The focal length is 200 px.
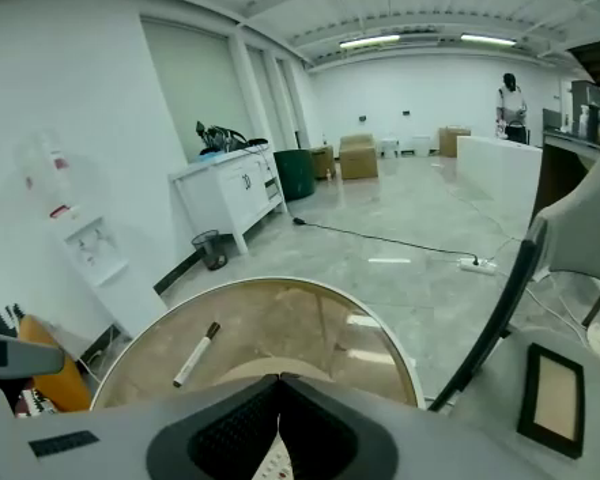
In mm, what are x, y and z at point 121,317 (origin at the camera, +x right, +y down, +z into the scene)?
(-1002, 405, 862)

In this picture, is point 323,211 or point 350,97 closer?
point 323,211

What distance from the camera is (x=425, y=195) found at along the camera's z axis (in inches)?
84.44

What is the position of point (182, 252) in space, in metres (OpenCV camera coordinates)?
(-1.020, 0.085, 1.640)

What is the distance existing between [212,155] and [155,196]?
1.818 feet

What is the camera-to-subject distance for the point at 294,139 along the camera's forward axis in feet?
12.65

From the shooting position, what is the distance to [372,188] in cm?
266.6

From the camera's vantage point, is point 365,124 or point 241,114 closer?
point 241,114

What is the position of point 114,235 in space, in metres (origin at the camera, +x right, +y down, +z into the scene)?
(-1.011, -0.060, 0.894)

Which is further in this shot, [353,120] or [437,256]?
[353,120]

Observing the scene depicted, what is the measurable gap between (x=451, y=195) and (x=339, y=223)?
137.5cm

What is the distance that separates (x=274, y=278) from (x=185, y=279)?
4.470ft

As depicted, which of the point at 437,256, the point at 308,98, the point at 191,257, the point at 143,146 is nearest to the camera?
the point at 437,256

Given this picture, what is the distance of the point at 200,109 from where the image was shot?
2.01 m

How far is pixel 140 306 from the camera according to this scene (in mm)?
985

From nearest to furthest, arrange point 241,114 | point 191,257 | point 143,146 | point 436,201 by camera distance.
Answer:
point 143,146 < point 191,257 < point 436,201 < point 241,114

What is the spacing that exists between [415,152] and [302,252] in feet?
16.38

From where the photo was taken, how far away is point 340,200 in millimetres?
2424

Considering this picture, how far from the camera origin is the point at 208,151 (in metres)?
1.54

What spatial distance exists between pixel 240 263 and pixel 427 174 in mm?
3031

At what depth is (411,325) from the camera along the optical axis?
0.78m

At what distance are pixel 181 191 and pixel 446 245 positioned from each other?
203.0 cm

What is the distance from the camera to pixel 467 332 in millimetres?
674
